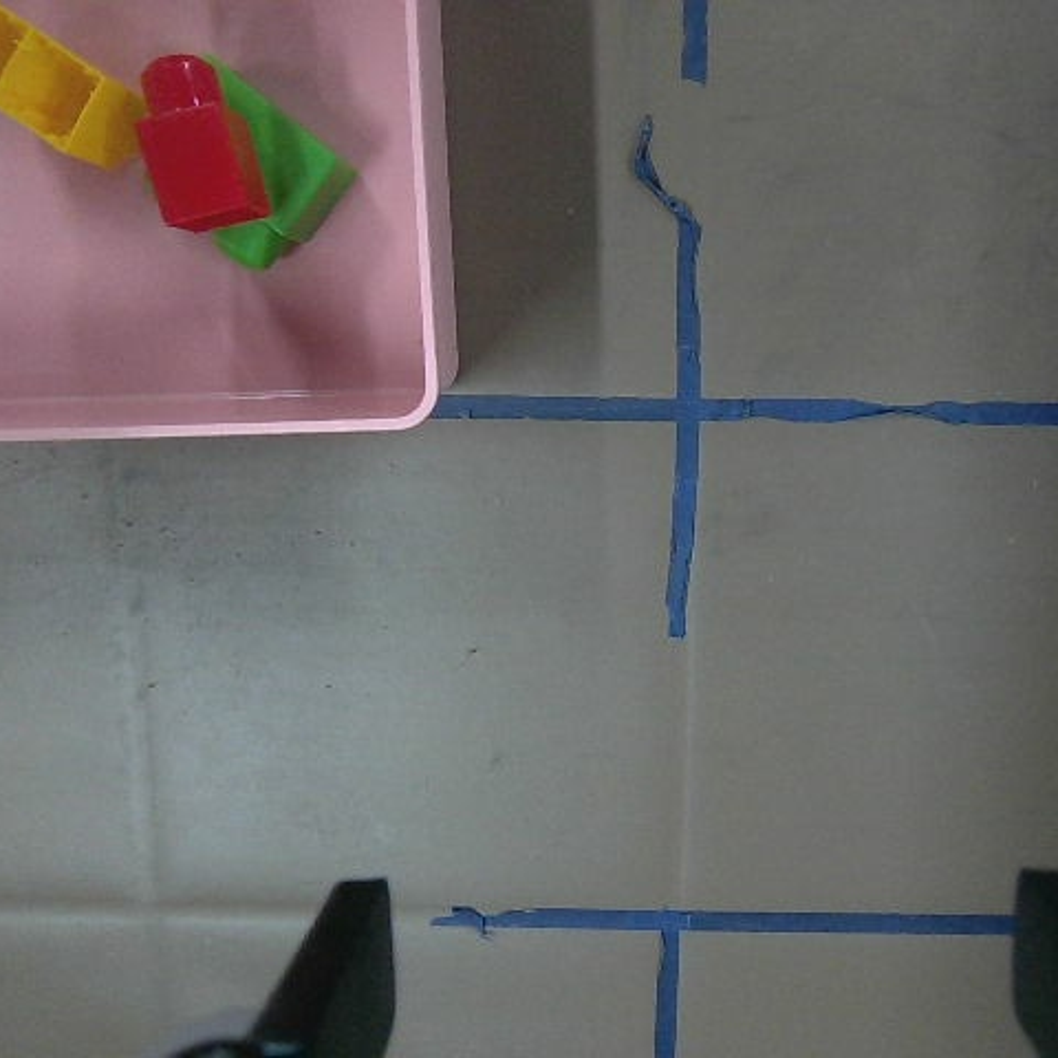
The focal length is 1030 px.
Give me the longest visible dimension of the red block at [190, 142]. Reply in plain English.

The longest side of the red block at [190, 142] is approximately 62 mm.

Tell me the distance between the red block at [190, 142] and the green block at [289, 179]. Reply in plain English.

A straight line from the red block at [190, 142] to the green block at [289, 179] would be 40 mm long.

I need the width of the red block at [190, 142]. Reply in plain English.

The physical width of the red block at [190, 142] comes out to 37 mm.

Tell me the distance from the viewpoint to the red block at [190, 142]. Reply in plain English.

In this image, the depth of the red block at [190, 142] is roughly 368 mm.

